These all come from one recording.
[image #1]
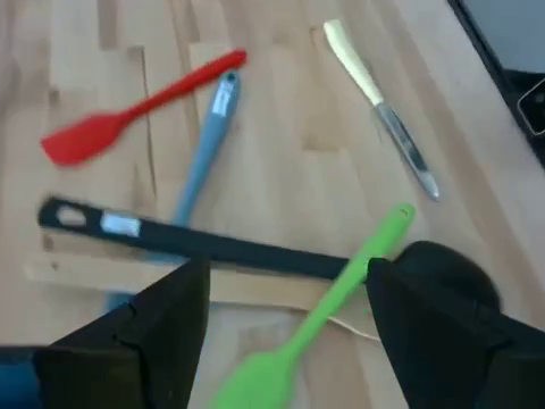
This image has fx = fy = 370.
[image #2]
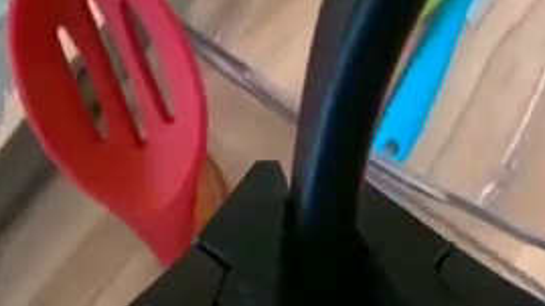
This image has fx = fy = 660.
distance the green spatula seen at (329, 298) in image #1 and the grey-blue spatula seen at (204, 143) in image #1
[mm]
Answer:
~160 millimeters
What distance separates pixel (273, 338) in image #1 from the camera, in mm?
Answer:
Its depth is about 263 millimeters.
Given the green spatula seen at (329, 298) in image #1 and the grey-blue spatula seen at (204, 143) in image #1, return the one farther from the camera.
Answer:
The grey-blue spatula.
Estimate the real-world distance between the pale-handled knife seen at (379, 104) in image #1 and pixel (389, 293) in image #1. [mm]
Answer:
About 309 millimeters apart.
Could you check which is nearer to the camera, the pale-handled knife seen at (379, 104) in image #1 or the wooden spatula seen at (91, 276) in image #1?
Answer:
I'd say the wooden spatula.
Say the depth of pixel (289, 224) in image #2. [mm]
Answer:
Depth: 84 millimeters.
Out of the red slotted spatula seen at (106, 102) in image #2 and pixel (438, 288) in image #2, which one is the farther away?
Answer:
The red slotted spatula seen at (106, 102) in image #2, I'd say.
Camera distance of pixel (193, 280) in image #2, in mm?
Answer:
I'd estimate 69 millimeters.
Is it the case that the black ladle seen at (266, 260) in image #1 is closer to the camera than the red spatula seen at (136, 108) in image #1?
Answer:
yep
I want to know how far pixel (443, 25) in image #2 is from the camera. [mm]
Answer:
I'd say 298 millimeters.
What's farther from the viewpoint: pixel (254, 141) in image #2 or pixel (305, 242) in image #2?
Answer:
Farther: pixel (254, 141) in image #2
